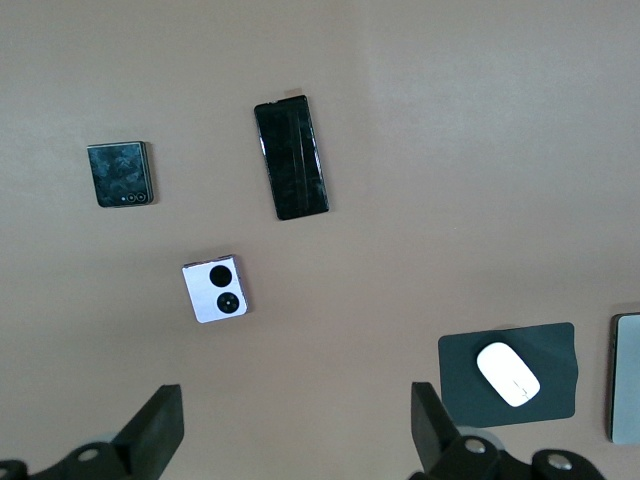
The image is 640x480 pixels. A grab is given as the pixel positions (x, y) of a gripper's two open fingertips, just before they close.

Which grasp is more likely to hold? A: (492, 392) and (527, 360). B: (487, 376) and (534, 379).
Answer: A

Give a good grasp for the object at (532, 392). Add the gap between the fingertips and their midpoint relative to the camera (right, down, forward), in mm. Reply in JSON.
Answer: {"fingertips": [[483, 386], [525, 354]], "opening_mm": 78, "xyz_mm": [273, 190, 581]}

